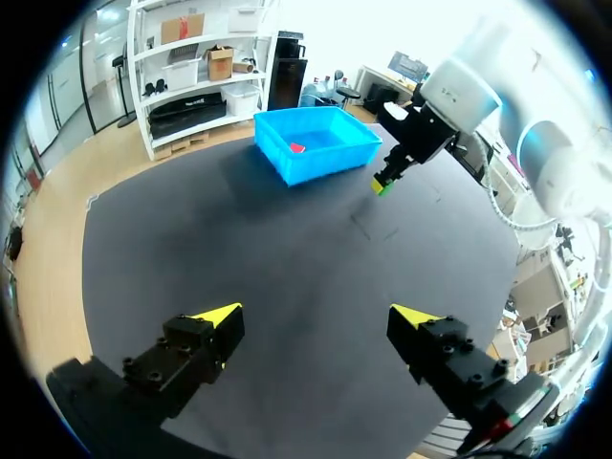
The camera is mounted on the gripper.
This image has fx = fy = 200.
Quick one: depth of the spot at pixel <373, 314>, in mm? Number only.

252

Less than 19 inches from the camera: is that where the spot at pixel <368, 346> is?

yes

